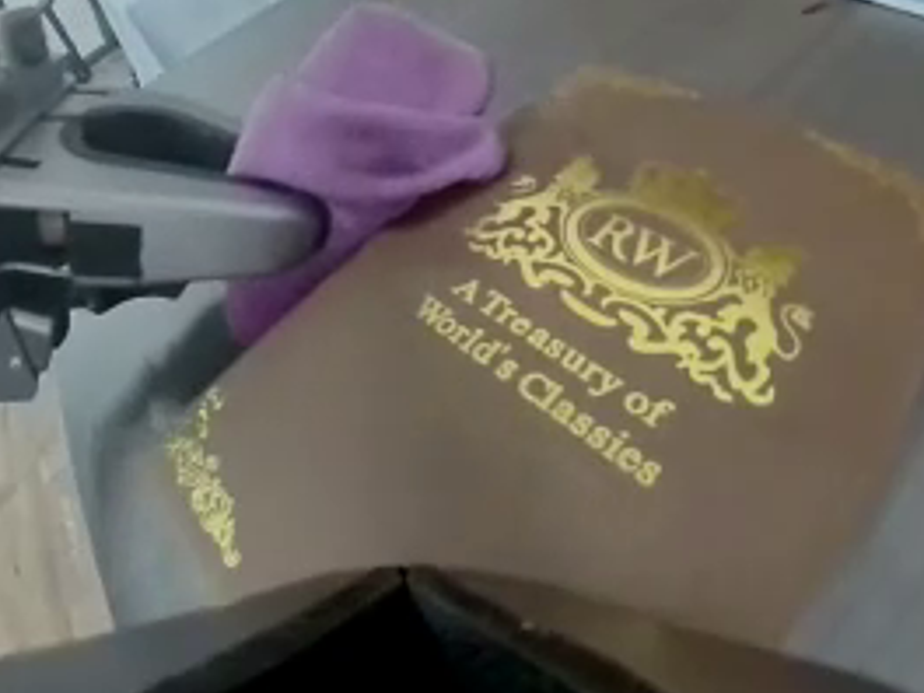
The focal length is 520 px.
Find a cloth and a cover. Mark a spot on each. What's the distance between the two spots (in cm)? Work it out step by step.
Cloth: at (369, 134), depth ≈ 15.3 cm
Cover: at (603, 351), depth ≈ 12.5 cm
Gap across the image ≈ 8.7 cm
Depth gap = 15.3 - 12.5 = 2.8 cm
Straight-line distance = √(gap across the image² + depth gap²) = √(8.7² + 2.8²) = 9.1 cm
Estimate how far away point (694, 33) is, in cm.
26.9
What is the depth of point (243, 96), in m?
0.39
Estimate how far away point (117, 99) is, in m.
0.18
